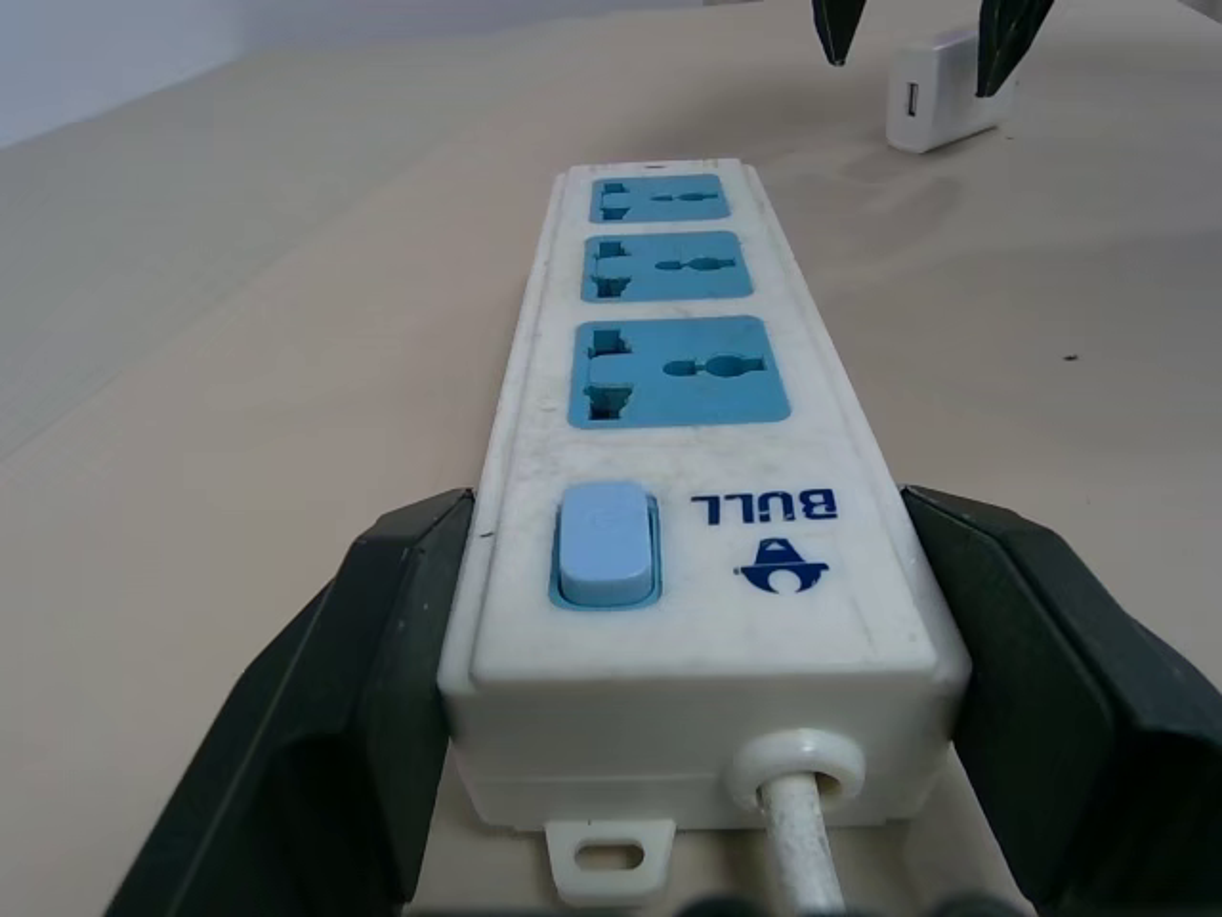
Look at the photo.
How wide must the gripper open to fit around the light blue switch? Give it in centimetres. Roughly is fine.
1 cm

